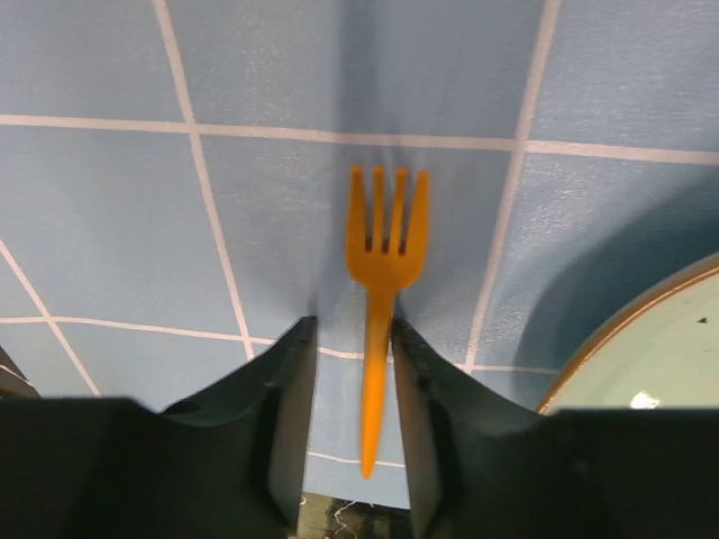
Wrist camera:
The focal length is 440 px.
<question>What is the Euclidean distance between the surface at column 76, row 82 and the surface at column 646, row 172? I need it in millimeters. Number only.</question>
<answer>142</answer>
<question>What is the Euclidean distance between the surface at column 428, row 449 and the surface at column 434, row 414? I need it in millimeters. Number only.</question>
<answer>6</answer>
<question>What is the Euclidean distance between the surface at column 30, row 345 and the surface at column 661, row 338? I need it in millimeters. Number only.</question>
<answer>239</answer>
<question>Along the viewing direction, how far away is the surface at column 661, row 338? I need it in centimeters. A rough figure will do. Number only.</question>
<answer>12</answer>
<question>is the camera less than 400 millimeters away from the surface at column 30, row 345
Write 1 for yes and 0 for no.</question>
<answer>1</answer>
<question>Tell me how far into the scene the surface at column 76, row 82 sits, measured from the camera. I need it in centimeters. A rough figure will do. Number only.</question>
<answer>11</answer>
